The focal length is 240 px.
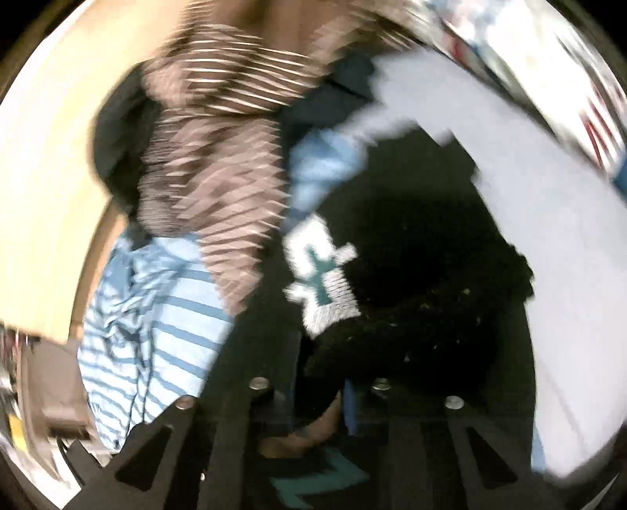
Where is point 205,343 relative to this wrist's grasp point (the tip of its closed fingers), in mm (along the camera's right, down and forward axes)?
(-145, 59, 160)

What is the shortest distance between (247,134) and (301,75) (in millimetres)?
86

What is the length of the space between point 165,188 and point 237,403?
273mm

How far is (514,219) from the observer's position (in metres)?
0.165

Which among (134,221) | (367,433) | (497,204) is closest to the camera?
(367,433)

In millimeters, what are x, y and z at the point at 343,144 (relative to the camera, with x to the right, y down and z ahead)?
(33, -134, 228)

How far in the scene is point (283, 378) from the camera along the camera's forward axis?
0.268 ft

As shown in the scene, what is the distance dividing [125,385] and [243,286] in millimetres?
393

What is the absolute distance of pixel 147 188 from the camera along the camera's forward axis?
245mm

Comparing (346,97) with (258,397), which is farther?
(346,97)

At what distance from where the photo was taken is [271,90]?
192 mm

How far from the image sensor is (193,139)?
20.2 cm

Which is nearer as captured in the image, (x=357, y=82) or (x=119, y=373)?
(x=357, y=82)

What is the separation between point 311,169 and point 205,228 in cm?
13.0

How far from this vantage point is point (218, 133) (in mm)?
203

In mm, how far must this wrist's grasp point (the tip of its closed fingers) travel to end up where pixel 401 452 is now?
87

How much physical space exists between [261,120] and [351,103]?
0.101m

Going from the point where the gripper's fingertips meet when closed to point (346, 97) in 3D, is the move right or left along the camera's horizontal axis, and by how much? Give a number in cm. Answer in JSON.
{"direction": "right", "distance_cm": 3.5}

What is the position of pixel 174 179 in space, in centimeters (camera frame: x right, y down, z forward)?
(-16.1, -10.8, 23.3)

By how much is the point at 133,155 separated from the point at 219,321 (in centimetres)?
24.4

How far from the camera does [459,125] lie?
8.03 inches

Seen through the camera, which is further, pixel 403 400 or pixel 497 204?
pixel 497 204

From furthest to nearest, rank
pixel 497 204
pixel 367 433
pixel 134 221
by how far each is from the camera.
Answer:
pixel 134 221 → pixel 497 204 → pixel 367 433

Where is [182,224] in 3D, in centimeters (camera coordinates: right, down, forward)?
(-15.4, -5.6, 25.0)

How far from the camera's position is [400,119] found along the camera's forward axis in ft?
0.770

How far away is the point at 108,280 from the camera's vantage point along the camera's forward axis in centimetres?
40.8

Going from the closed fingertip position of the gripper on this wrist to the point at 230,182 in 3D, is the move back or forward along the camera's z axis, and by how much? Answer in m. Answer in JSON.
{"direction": "forward", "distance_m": 0.102}
